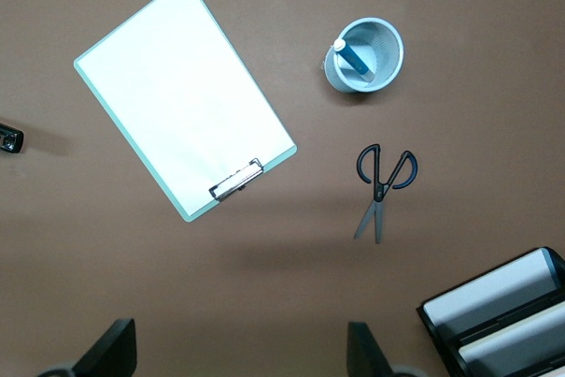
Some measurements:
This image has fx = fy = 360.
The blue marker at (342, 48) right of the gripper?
Yes.

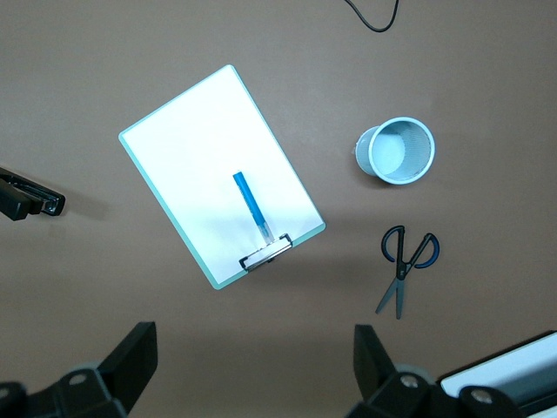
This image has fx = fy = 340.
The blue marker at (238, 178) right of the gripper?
No.

